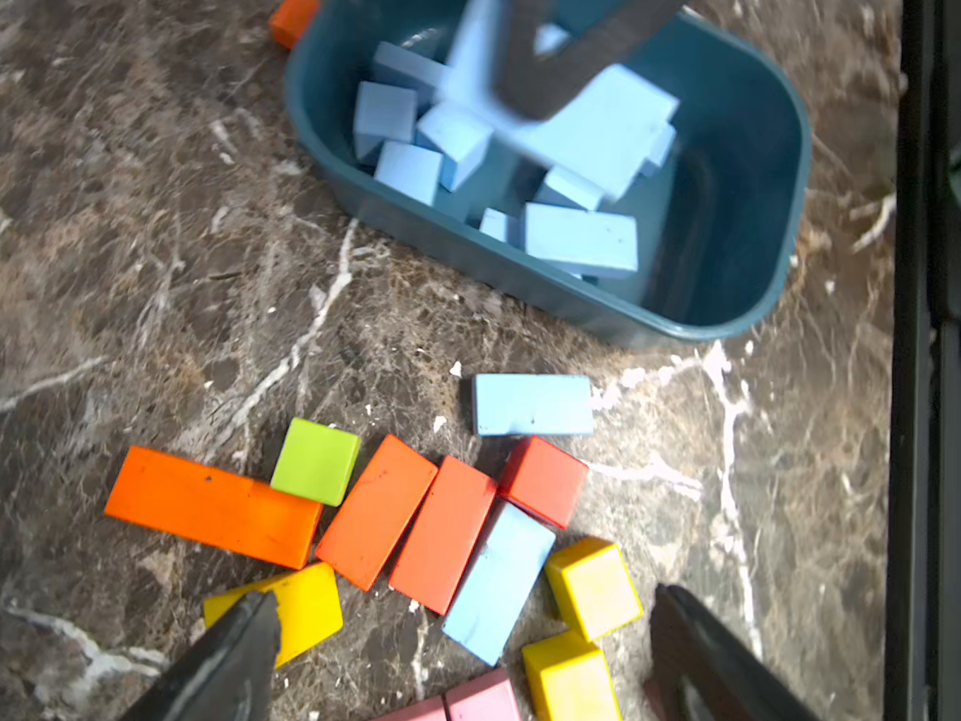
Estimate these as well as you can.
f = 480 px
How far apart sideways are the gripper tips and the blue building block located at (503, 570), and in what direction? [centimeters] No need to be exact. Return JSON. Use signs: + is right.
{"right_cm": 2}
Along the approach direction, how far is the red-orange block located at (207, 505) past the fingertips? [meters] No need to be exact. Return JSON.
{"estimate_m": 0.09}
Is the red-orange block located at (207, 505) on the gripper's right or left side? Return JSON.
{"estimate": "left"}
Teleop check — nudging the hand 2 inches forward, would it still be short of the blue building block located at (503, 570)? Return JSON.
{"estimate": true}
